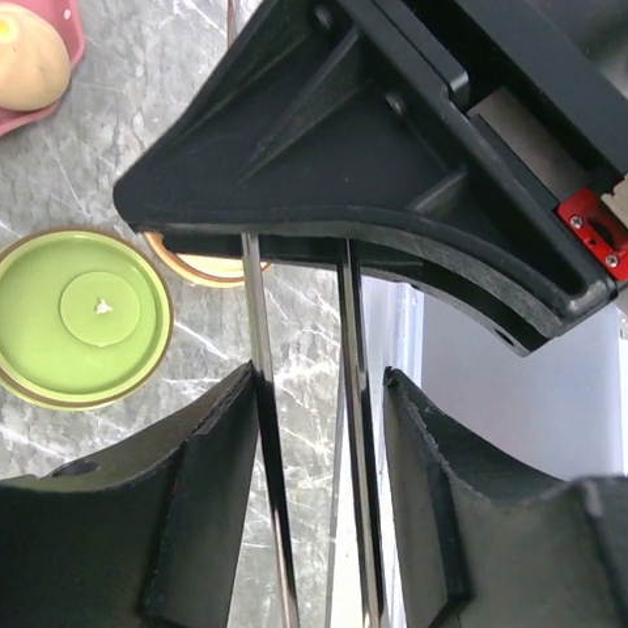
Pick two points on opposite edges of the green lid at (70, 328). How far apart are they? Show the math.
True span ≈ 10.8 cm
Endpoints: (70, 229), (70, 408)
Span in the image = 408 - 229 = 179 px
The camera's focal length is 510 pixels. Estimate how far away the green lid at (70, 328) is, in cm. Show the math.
Distance = focal length × true span / span in the image = 510 × 10.8 / 179 = 30.8 cm
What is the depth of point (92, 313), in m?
0.317
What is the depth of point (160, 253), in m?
0.352
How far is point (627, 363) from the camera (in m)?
0.751
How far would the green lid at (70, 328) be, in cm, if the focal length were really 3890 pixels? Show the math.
Distance = focal length × true span / span in the image = 3890 × 10.8 / 179 = 234.7 cm
